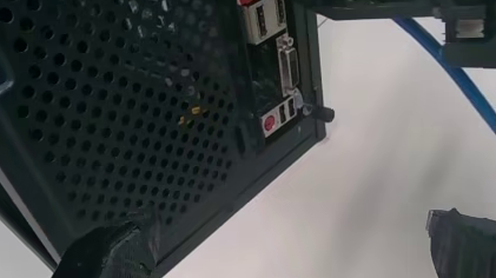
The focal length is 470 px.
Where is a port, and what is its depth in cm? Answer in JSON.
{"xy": [263, 24], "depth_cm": 24.2}
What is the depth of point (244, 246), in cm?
26.7
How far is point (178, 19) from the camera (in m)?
0.20
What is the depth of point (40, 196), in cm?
18.5
